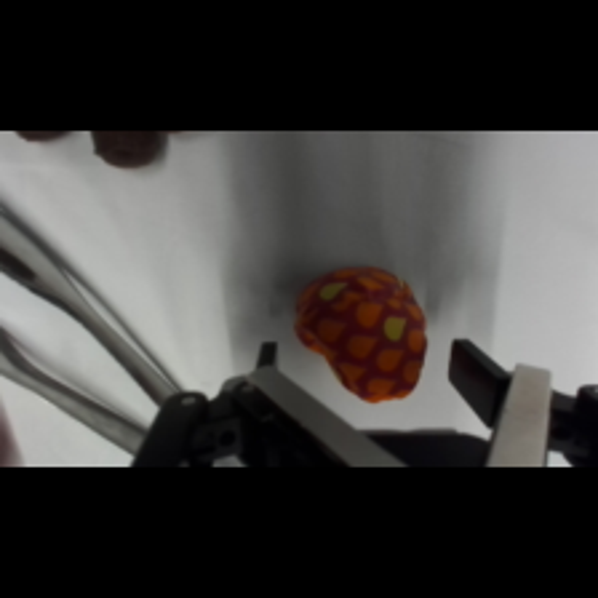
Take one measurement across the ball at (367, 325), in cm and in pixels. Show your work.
True size ≈ 6.1 cm
Edge pixels: (320, 278), (418, 377)
Apparent size = sqrt((418 - 320)^2 + (377 - 278)^2) = 139 px
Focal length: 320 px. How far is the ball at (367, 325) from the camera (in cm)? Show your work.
Depth = focal length * true size / apparent size = 320 * 6.1 / 139 = 14.0 cm
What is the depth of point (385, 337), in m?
0.136
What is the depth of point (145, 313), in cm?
17.8
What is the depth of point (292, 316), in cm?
18.1
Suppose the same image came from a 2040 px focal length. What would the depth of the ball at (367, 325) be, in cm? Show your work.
Depth = focal length * true size / apparent size = 2040 * 6.1 / 139 = 89.5 cm
